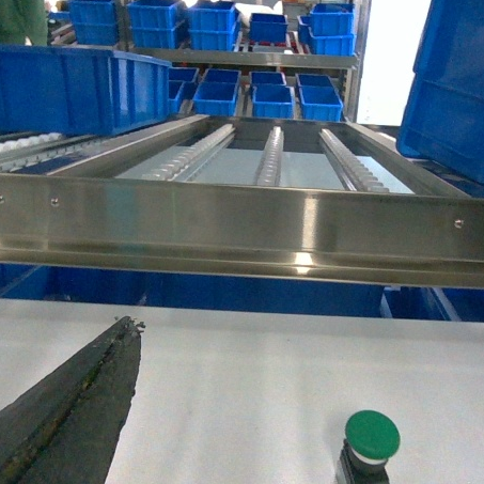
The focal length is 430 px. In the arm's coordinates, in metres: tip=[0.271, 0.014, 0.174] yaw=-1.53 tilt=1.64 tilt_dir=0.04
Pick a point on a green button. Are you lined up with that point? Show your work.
Green button: pixel (372, 436)
Spot straight below the gripper: below the picture
Error right in the picture ≈ 0.064 m
Error up in the picture ≈ 0.126 m
Picture right, in the arm's axes = (cos(yaw), sin(yaw)) = (cos(-1.53), sin(-1.53)) = (0.041, -0.999)
Picture up, in the arm's axes = (-sin(yaw), cos(yaw)) = (0.999, 0.041)
Move = error right × picture right + error up × picture up = 0.064 × (0.041, -0.999) + 0.126 × (0.999, 0.041) = (0.128, -0.059) m
Goal = tip + move = (0.271, 0.014) + (0.128, -0.059) = (0.399, -0.045) m
Length of the move = √(0.128² + (-0.059)²) = 0.141 m
Lined up (within 0.02 m)? 0.141 ≥ 0.02, so no
